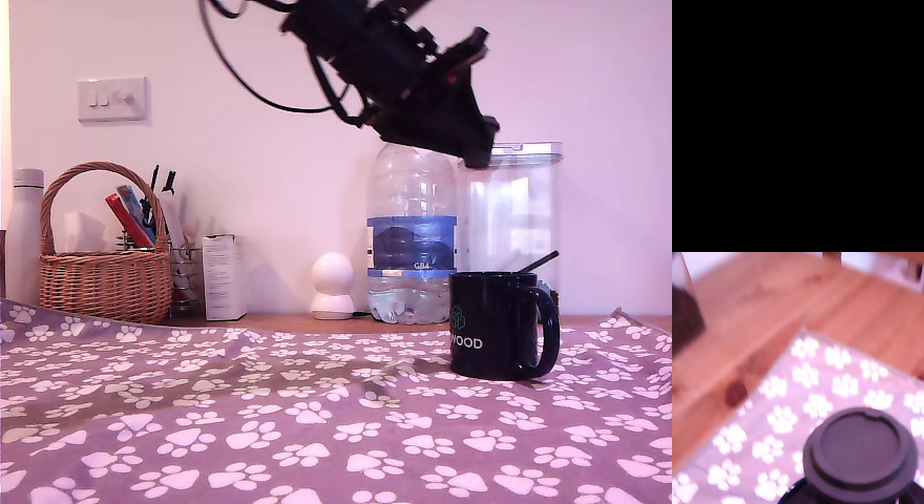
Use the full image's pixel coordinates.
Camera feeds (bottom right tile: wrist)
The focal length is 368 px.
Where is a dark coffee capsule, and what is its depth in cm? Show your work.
Location: (859, 461)
Opposite edges: (828, 501), (903, 426)
Apparent size = sqrt((903 - 828)^2 + (501 - 426)^2) = 106 px
Real size ≈ 3.0 cm
Depth = focal length * real size / apparent size = 368 * 3.0 / 106 = 10.4 cm
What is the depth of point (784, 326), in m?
0.524
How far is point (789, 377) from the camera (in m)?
0.444
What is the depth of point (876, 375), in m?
0.447
